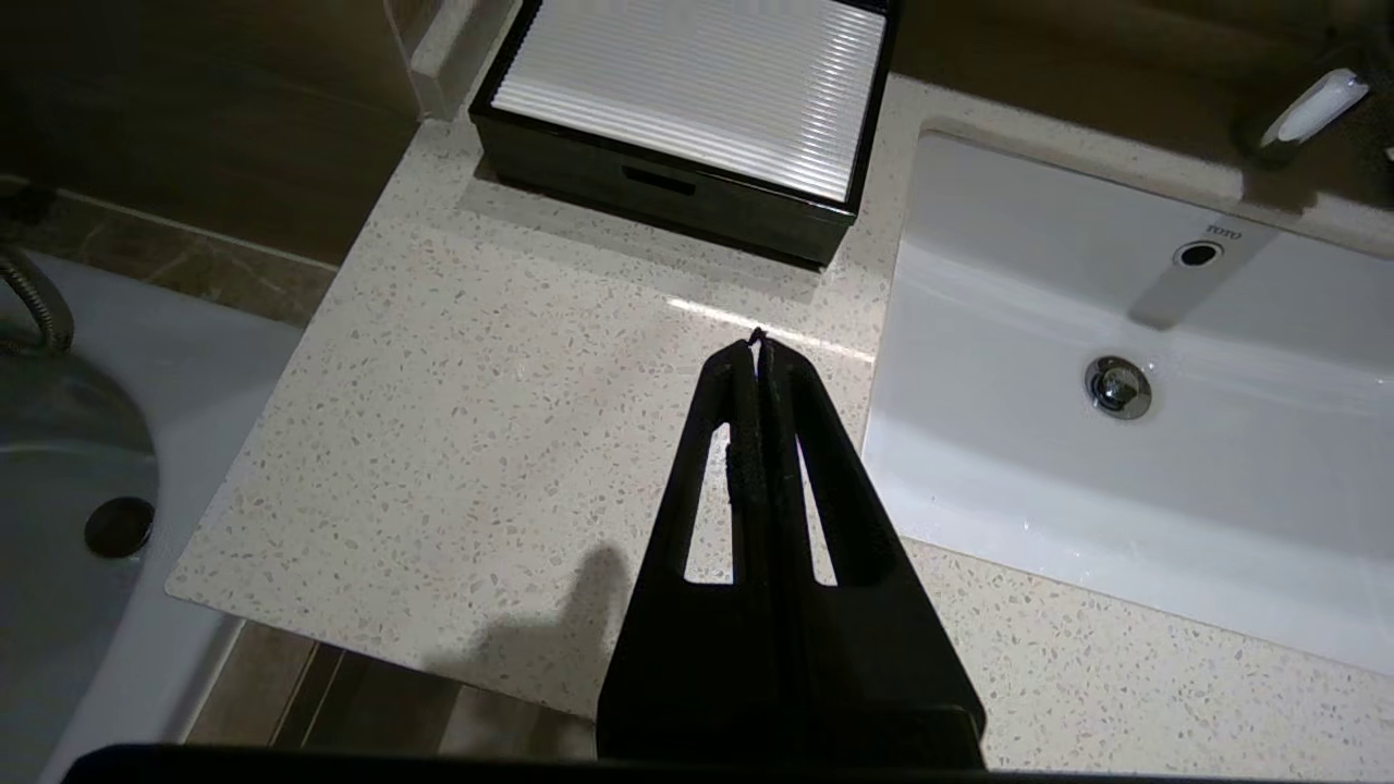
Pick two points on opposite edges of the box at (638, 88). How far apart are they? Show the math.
Actual size ≈ 21.1 cm
Edge pixels: (495, 57), (872, 139)
Size in the image = sqrt((872 - 495)^2 + (139 - 57)^2) = 386 px
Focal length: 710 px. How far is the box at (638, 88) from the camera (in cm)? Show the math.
Depth = focal length * actual size / size in the image = 710 * 21.1 / 386 = 38.8 cm
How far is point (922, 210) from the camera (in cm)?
55.7
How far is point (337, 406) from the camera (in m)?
0.38
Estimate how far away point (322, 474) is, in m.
0.36
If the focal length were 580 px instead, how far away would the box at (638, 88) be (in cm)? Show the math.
Depth = focal length * actual size / size in the image = 580 * 21.1 / 386 = 31.7 cm
